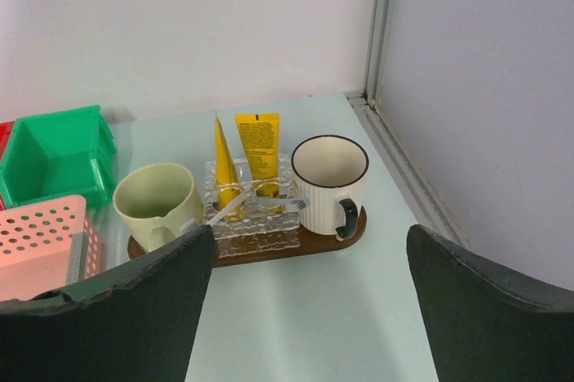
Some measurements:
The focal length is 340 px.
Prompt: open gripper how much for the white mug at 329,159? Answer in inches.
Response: roughly 3.1 in

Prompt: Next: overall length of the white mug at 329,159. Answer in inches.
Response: I'd guess 4.8 in.

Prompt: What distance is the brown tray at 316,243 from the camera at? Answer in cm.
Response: I'd say 43.5 cm.

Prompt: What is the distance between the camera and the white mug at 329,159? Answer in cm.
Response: That's 43.5 cm.

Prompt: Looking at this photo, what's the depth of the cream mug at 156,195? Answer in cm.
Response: 41.6 cm, roughly.

